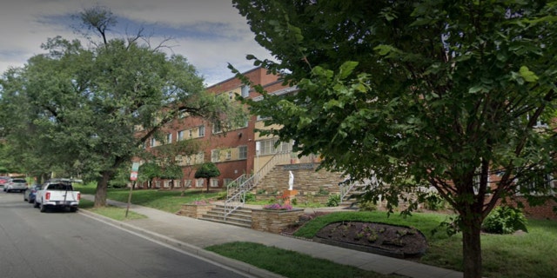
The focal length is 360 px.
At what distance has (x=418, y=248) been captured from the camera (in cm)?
915

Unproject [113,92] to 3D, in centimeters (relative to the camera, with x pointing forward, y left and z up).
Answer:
(2014, 914, 258)

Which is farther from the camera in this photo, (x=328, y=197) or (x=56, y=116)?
(x=56, y=116)

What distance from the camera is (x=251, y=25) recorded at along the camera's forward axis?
5438 mm

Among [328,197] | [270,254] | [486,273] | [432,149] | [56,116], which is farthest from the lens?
[56,116]

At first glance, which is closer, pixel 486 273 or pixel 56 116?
pixel 486 273

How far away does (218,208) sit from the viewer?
17969 mm

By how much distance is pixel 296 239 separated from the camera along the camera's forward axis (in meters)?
11.4

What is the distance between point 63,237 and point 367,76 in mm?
11600

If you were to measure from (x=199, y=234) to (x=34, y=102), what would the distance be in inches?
564

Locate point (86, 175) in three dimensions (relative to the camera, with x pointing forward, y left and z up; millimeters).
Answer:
(19516, 10302, -1939)

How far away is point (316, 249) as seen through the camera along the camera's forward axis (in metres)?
9.73

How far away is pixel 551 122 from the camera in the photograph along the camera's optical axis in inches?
241

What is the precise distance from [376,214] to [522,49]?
9708 millimetres

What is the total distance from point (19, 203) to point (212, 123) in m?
15.6

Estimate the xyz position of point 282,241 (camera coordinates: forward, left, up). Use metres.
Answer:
(11.11, -0.12, -3.13)

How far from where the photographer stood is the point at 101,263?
816 centimetres

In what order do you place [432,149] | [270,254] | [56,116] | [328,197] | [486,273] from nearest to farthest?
1. [432,149]
2. [486,273]
3. [270,254]
4. [328,197]
5. [56,116]

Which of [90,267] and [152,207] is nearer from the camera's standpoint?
[90,267]

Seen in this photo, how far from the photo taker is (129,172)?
2125 cm

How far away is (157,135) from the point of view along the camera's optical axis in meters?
23.1

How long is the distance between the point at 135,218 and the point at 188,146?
395 inches

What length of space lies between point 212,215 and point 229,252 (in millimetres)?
7961
